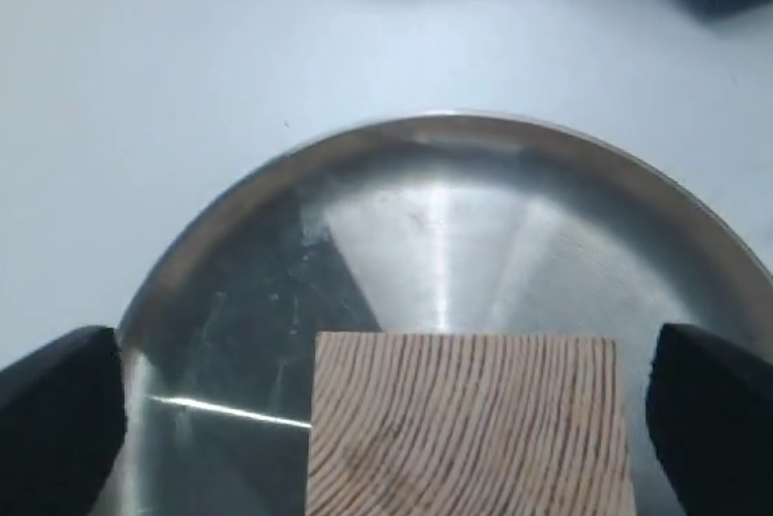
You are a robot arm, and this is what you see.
I'm aiming for the block at 470,458: left or right from here? Tell me briefly.
Answer:
Right, that's it.
What forward distance along the approach axis separates the fingertips from the block at 470,458? Roughly is fine. Answer in a sentence.
Answer:
It's 3 cm.
Up or down, in the image from the gripper's camera, to point the fingers at the block at 470,458? Tell me briefly.
Answer:
Down, in the camera frame.
